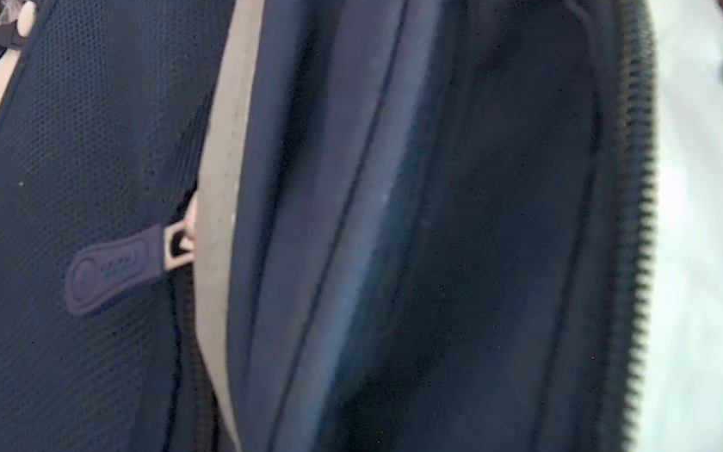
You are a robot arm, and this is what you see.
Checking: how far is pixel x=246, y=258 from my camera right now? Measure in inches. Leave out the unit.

3.4

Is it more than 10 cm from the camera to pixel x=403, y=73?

no

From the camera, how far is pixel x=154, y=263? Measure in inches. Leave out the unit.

4.5

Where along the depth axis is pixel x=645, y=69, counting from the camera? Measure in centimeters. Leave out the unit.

7.8

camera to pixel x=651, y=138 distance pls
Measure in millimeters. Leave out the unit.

78

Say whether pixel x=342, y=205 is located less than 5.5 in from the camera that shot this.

yes

